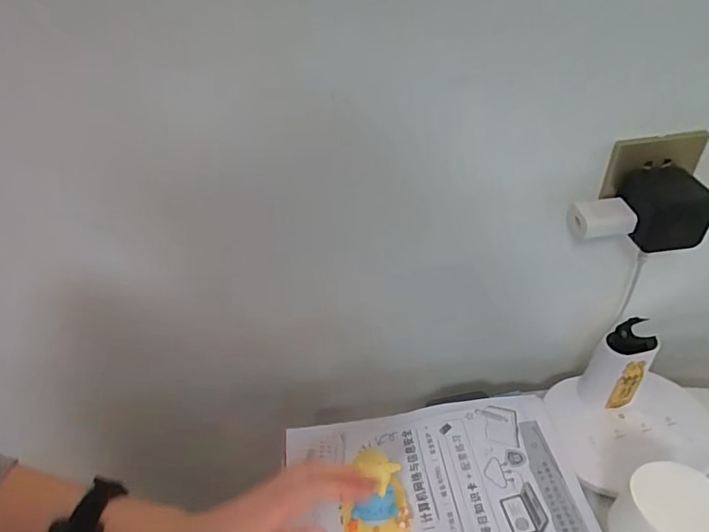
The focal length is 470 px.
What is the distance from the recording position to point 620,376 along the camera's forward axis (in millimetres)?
527

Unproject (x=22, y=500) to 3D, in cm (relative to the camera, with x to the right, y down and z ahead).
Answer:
(-24.2, 17.1, 34.1)

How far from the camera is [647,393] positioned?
0.581m

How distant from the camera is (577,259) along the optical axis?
0.531 meters

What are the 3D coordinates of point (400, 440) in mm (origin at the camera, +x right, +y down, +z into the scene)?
(51, 195, 529)

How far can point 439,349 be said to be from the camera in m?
0.624

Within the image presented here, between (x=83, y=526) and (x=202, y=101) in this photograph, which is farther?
(x=202, y=101)

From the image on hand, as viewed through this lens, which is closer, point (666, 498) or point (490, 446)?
point (666, 498)

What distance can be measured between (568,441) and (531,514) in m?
0.114

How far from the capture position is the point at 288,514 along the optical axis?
337mm

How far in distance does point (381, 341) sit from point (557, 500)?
0.259 meters

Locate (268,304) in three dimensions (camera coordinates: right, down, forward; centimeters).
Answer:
(-10.6, 4.8, 57.8)

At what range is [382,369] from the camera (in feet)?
2.115

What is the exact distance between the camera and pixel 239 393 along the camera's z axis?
65.8 cm

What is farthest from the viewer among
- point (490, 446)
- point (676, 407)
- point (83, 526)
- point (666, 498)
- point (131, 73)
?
point (676, 407)

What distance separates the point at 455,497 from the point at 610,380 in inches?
8.71

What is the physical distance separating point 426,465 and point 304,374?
21.2 centimetres

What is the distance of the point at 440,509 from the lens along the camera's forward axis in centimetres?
47.2

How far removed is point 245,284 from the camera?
570mm

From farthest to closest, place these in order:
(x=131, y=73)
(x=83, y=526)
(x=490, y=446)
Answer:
(x=490, y=446) → (x=131, y=73) → (x=83, y=526)

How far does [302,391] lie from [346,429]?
5.28 inches

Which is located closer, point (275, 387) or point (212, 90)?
point (212, 90)

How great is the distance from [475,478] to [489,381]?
8.10 inches
